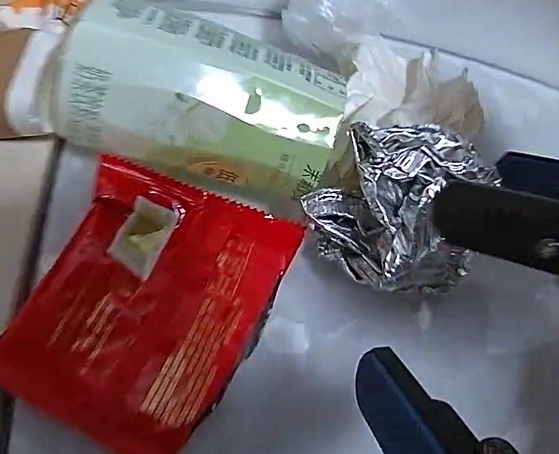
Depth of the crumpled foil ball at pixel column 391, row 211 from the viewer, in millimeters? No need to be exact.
164
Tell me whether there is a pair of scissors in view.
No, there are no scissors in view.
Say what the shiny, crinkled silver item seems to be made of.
It seems to be made of aluminum foil.
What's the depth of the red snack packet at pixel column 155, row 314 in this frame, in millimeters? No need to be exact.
163
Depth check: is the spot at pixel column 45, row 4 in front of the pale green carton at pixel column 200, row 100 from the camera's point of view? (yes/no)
No.
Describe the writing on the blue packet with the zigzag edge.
The packet with the zigzag edge is red, not blue, and it has blurry pale lines of print on it.
